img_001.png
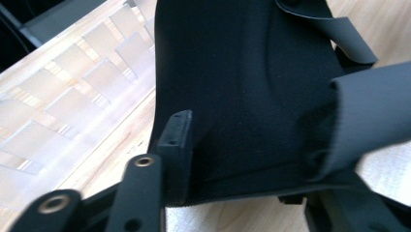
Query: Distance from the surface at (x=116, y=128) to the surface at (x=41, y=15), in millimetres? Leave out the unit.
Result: 1576
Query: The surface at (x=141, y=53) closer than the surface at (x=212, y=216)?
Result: No
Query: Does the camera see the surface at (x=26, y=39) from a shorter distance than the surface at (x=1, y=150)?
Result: No
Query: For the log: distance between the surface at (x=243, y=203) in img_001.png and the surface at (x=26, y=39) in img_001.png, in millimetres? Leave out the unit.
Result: 1813
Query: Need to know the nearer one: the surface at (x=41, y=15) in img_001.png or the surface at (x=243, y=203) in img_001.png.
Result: surface at (x=243, y=203) in img_001.png
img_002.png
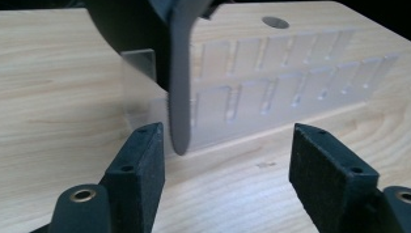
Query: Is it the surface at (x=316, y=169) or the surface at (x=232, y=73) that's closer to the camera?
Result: surface at (x=316, y=169)
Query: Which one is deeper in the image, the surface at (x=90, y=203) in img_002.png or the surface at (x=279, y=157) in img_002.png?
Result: surface at (x=279, y=157) in img_002.png
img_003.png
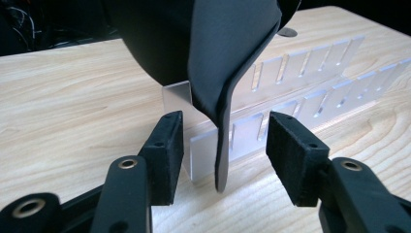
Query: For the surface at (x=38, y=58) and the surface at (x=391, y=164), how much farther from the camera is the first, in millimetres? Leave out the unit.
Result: 98
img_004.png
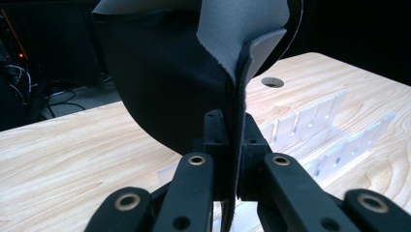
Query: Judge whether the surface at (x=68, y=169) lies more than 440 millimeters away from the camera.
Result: No
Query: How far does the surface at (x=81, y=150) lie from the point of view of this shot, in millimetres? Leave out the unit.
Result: 296
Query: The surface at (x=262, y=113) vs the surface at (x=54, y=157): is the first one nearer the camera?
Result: No
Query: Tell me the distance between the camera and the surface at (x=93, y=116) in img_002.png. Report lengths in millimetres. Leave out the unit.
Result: 265
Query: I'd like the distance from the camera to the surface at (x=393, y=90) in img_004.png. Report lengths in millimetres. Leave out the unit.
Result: 443
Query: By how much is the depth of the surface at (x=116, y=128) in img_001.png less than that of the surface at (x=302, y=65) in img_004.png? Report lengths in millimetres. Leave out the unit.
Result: 315
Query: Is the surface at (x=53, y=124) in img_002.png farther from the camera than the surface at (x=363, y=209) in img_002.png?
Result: Yes
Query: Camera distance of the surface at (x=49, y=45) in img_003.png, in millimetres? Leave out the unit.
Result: 1457
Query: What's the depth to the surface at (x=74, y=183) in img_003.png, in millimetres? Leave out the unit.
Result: 192
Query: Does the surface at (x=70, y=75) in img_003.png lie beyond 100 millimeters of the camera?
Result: Yes
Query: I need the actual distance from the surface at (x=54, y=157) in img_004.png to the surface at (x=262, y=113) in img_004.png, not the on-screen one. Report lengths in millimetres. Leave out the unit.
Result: 327
